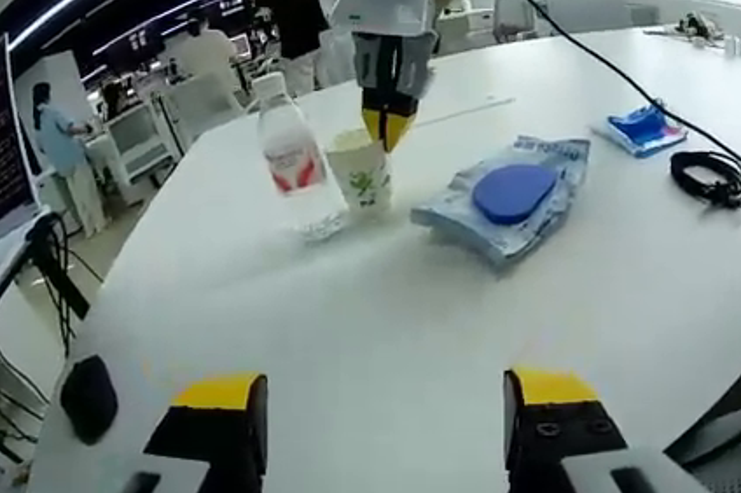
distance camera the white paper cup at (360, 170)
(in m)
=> Its depth is about 0.369 m.
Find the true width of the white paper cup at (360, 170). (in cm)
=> roughly 5.4 cm
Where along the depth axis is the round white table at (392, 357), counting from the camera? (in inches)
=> The round white table at (392, 357) sits about 9.6 in away.
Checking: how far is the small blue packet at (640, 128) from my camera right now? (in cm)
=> That's 40.4 cm.
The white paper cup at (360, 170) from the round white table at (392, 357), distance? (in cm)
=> ~19.3 cm
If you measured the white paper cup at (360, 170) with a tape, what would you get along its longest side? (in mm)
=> Best guess, 99 mm.
